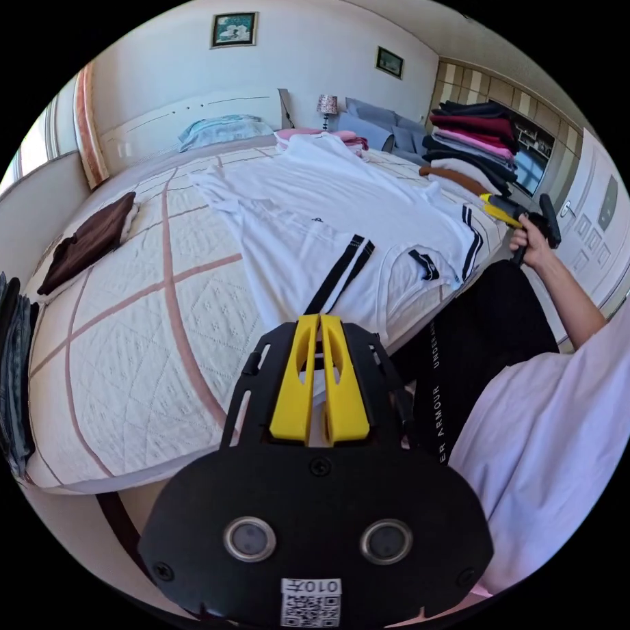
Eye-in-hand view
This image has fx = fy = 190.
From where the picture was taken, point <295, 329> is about 11.0 cm away.
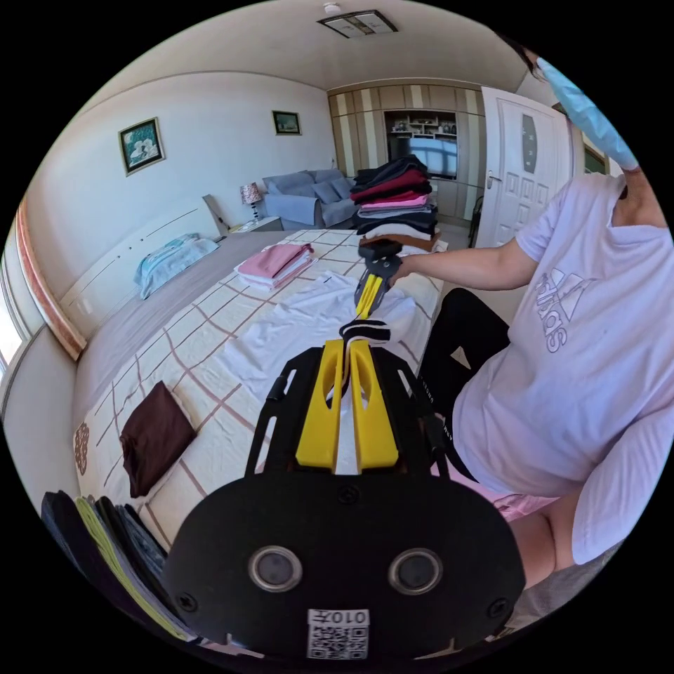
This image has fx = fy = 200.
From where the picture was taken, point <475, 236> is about 259.0 cm away.
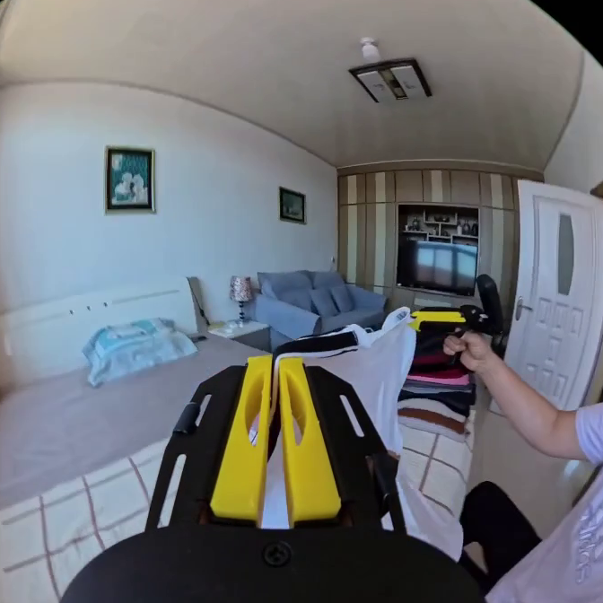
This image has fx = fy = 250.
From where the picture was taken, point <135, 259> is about 211.2 cm away.
